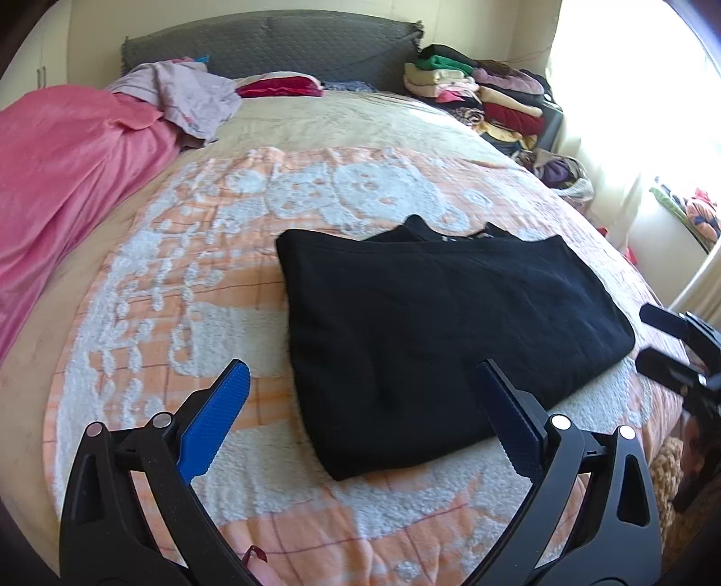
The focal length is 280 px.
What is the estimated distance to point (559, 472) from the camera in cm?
4.2

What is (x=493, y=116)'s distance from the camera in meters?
1.348

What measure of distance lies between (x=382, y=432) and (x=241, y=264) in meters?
0.212

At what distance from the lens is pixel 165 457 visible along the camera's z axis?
48mm

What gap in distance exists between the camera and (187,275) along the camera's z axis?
9.75 inches

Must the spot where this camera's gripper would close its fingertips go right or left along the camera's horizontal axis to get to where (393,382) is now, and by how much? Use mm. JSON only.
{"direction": "right", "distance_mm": 22}

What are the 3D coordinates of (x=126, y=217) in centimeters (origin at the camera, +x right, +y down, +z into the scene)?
(-38.4, -11.5, 32.5)

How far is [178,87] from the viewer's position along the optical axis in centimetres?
47.6

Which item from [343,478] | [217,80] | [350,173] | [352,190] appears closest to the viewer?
[343,478]

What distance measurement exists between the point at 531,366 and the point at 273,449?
0.212m

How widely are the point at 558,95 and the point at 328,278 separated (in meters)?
2.274

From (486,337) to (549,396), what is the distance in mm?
79

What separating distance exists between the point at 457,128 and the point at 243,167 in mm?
893

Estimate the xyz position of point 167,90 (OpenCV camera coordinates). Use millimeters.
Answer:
(-485, -495, 435)

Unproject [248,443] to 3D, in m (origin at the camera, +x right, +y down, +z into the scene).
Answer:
(-0.076, 0.106, 0.156)

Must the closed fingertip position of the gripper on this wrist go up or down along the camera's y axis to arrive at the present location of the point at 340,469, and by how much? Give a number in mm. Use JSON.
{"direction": "down", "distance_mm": 69}

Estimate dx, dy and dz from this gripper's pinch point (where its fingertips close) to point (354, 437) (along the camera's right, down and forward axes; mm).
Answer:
(-3, 54, 16)

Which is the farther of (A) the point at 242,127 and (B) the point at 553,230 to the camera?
(A) the point at 242,127

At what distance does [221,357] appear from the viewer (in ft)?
0.650

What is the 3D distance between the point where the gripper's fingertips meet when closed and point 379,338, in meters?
0.076

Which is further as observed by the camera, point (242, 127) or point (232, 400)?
point (242, 127)

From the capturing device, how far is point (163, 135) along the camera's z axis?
44.1cm

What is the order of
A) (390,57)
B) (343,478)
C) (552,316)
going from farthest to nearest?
1. (390,57)
2. (552,316)
3. (343,478)

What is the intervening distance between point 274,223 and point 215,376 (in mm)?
206

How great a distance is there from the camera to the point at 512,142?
1.425 metres

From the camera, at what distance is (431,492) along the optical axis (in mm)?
144

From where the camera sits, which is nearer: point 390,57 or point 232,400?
point 232,400
